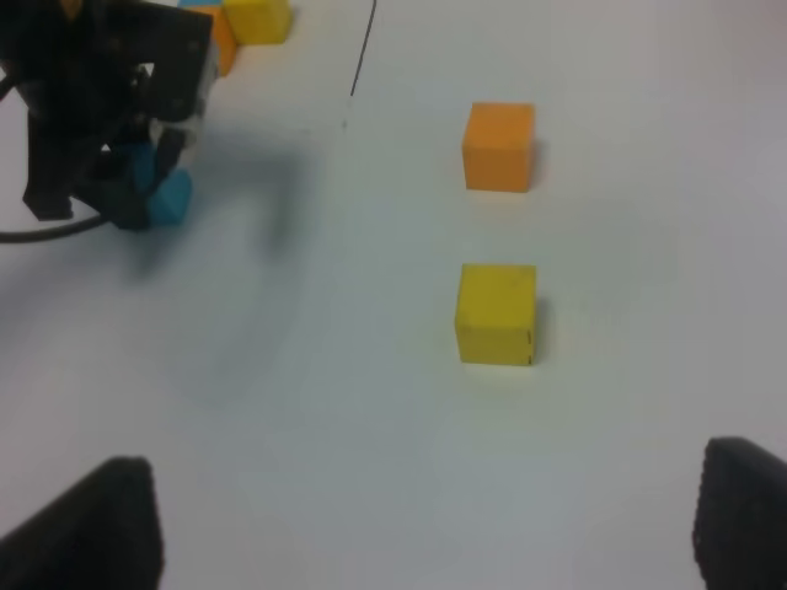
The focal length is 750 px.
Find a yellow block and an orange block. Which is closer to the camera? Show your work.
Yellow block: at (496, 307), depth ≈ 38.1 cm
Orange block: at (501, 129), depth ≈ 46.0 cm
Depths: 38.1 < 46.0
Closer to the camera: yellow block
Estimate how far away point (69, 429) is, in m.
0.407
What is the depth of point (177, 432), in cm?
40.0
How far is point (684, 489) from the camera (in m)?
0.355
